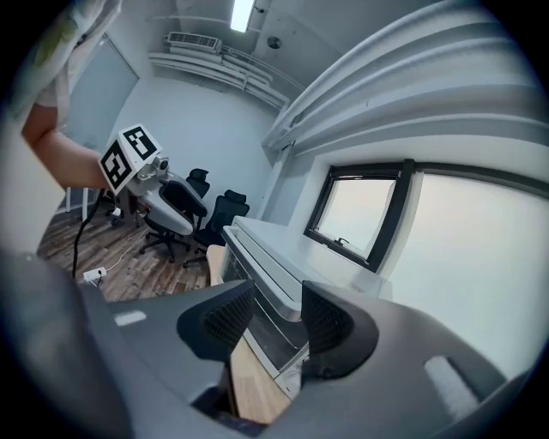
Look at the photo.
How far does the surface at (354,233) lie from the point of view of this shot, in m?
1.106 m
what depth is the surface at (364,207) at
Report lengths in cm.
106.6 cm
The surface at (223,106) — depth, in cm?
172.6 cm
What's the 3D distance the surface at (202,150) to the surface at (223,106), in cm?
87.1 cm
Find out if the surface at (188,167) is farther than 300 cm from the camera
no
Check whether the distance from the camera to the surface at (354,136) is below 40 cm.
no
